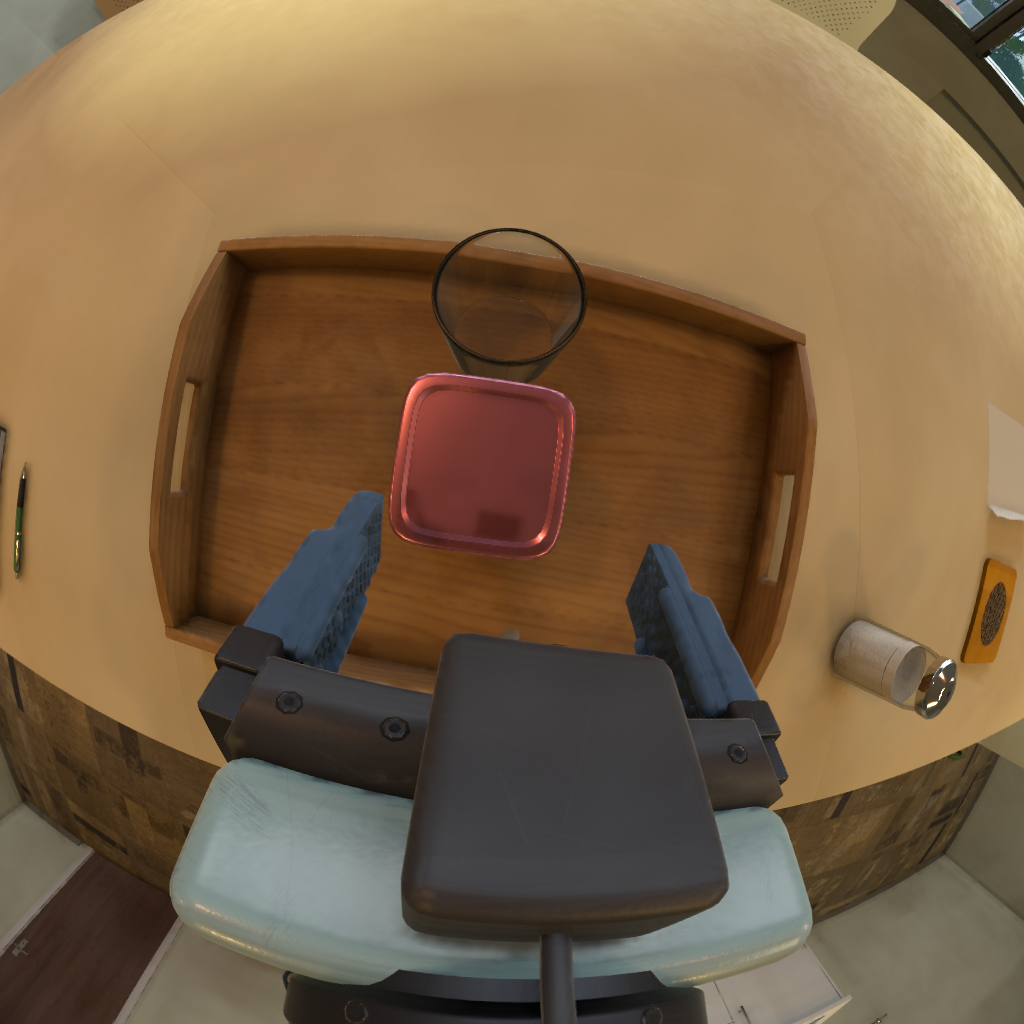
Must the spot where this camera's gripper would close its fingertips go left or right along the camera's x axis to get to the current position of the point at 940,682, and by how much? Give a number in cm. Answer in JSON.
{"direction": "right", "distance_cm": 34.0}

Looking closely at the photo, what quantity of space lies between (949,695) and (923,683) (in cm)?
3.5

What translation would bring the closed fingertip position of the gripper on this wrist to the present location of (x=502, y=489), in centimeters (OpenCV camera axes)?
(-0.4, -2.4, 3.1)

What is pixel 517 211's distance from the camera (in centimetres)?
29.7

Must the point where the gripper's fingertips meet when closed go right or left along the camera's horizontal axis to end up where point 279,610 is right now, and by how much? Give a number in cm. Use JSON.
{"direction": "left", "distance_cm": 5.3}

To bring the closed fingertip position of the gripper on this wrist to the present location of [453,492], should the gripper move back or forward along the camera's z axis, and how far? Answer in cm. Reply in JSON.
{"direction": "forward", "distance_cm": 3.0}

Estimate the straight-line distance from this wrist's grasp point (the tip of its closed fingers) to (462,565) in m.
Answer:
0.154

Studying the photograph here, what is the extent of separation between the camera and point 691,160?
0.986 ft

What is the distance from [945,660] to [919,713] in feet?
0.159

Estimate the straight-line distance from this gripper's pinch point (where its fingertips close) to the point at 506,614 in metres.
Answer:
0.164

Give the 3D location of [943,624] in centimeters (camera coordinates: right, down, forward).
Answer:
(55.0, 14.3, 35.8)

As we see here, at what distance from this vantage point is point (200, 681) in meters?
0.308

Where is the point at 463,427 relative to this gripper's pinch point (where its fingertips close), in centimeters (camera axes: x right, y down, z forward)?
(-2.1, -5.0, 2.8)

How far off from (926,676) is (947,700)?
0.038 metres

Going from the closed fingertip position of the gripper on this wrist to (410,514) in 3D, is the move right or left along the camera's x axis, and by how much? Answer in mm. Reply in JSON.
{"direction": "left", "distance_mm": 44}

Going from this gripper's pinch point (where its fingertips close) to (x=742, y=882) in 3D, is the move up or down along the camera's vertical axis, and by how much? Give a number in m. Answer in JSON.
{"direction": "down", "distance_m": 0.040}

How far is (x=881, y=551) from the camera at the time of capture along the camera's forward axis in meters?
0.340

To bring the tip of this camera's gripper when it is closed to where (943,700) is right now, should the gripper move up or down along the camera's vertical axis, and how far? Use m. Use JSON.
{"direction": "down", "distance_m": 0.139}

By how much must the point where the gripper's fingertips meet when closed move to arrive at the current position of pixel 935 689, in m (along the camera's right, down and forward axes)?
(0.335, 0.126, 0.057)

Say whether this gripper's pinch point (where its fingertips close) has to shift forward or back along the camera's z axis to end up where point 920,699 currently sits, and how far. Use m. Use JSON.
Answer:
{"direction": "forward", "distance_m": 0.066}
